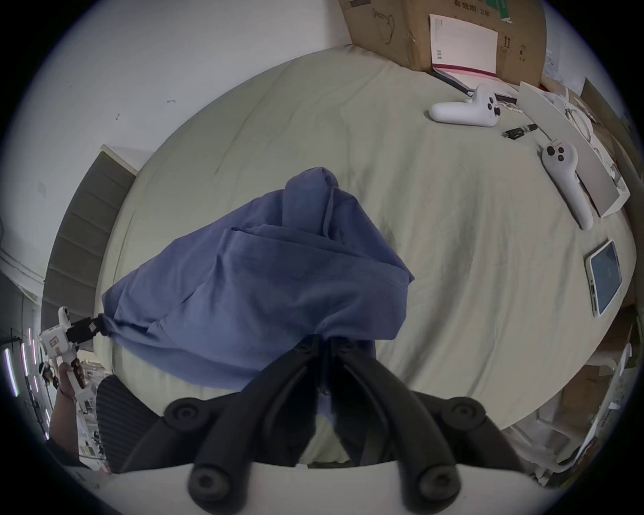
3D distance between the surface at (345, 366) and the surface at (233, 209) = 0.218 m
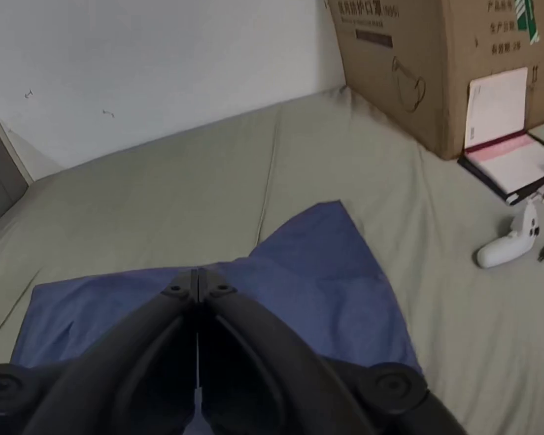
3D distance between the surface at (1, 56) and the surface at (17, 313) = 1.087 m
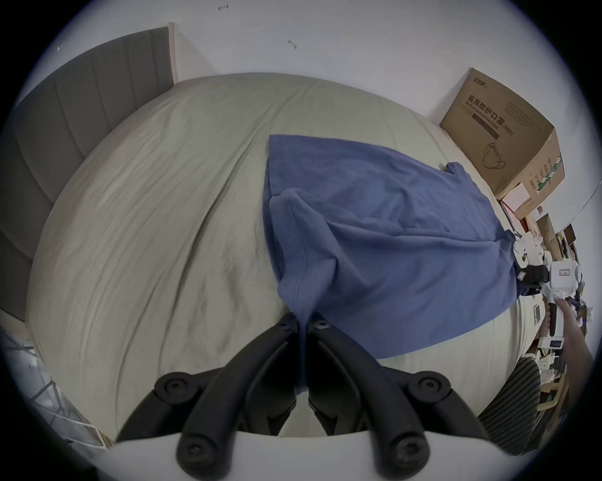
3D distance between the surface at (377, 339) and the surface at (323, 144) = 0.281 m
